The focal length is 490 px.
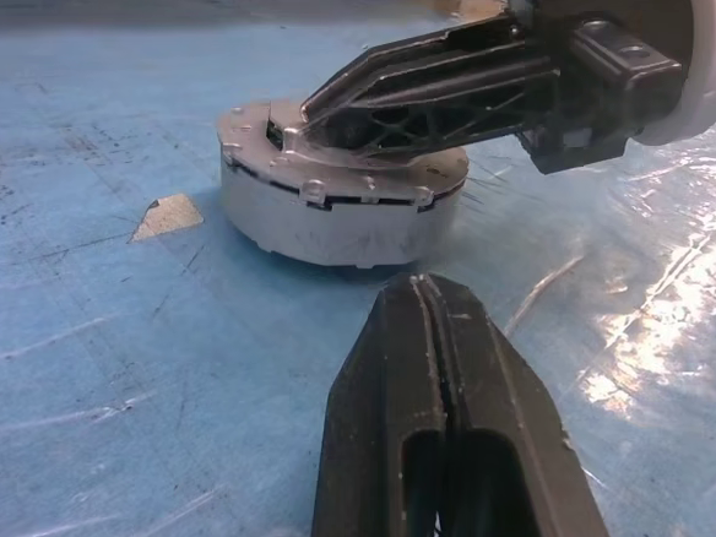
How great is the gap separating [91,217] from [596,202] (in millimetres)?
243

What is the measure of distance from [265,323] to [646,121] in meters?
0.125

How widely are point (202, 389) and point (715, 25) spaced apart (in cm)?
16.0

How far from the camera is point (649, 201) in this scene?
0.272 meters

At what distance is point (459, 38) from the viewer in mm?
145

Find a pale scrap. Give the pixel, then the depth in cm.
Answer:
(167, 217), 18.9 cm

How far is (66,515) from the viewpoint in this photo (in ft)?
0.319

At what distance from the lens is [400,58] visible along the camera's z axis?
0.145m

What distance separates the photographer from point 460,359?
68 millimetres

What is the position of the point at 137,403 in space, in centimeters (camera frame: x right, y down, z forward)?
(-5.4, 3.4, 12.0)

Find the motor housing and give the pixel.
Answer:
(332, 222)

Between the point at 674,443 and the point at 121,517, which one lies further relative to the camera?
the point at 674,443

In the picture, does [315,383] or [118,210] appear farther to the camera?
[118,210]

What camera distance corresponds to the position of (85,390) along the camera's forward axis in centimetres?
12.1

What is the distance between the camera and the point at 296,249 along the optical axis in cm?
15.8

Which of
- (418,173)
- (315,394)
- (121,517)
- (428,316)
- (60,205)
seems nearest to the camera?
(428,316)

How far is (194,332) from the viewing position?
142 millimetres

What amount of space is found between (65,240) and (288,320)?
8.5 centimetres

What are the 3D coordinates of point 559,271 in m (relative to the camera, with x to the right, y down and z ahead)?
(0.085, 0.001, 0.201)
